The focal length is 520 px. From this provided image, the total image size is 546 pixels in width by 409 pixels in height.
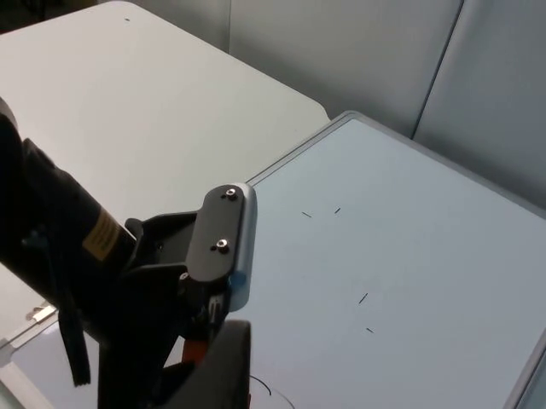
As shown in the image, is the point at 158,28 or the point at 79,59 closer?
the point at 79,59

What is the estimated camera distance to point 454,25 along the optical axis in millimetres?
681

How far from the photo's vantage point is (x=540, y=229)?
2.220 ft

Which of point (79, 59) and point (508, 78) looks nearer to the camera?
point (508, 78)

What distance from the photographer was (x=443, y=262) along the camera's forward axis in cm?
61.2

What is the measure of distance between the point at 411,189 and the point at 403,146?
0.323ft

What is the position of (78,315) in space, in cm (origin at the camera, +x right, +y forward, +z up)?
(-10.1, 27.5, -5.1)

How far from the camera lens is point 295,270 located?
0.58 m

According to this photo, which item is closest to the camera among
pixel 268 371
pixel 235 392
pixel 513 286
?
pixel 235 392

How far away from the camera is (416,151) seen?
0.77 m

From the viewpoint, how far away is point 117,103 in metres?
0.78

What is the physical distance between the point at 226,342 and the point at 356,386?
16.40 inches

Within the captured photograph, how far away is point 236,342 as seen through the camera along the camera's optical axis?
4.02 inches

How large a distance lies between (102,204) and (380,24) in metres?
0.46

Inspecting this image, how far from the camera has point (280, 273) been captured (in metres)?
0.57

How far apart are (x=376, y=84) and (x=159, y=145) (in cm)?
34.6

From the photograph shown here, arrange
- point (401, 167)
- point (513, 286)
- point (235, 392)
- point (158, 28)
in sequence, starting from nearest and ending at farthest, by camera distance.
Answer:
point (235, 392) < point (513, 286) < point (401, 167) < point (158, 28)

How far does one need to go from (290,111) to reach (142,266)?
577 mm

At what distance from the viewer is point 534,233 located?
670 millimetres

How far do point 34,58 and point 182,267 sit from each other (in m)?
0.70

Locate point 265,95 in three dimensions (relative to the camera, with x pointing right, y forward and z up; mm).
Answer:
(-10, 841, 201)

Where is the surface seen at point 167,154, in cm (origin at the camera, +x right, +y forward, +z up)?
(-14.1, 70.4, 8.8)

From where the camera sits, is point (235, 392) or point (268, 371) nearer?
point (235, 392)
